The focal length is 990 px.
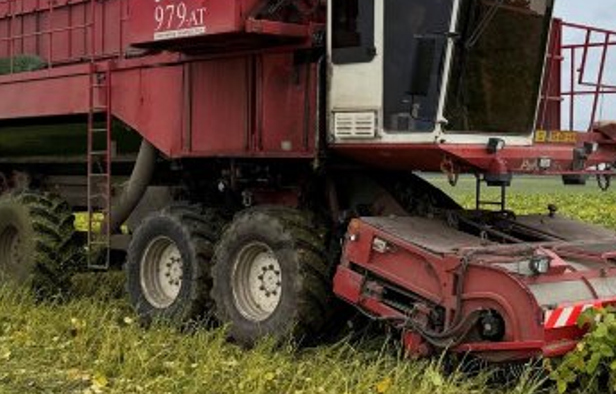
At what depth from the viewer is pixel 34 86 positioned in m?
10.8

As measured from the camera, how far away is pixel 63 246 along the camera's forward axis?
10.9m

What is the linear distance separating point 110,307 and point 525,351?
486cm

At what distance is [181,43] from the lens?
8375 millimetres

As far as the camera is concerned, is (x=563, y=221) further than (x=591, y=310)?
Yes

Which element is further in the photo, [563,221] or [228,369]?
[563,221]

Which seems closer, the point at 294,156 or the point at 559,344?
the point at 559,344

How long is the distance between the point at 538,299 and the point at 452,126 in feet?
5.20

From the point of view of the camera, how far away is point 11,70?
11.4m

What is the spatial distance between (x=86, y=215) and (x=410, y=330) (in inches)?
208

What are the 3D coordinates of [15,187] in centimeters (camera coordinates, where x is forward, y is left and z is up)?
(1242, 361, 14)

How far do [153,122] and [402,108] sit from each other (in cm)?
300

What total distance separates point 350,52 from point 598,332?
2.83 meters

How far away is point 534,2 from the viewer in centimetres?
774

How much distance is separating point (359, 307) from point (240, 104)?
2.13 metres

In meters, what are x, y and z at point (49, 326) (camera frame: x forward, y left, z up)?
(8.75, 2.23, -1.11)

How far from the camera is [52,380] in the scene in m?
6.99

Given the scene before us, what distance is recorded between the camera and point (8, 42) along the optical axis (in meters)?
11.7

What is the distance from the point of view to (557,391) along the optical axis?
21.2 feet

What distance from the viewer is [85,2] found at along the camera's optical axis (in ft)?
35.0

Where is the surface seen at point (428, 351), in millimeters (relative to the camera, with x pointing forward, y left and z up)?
(6884, -838, -1064)
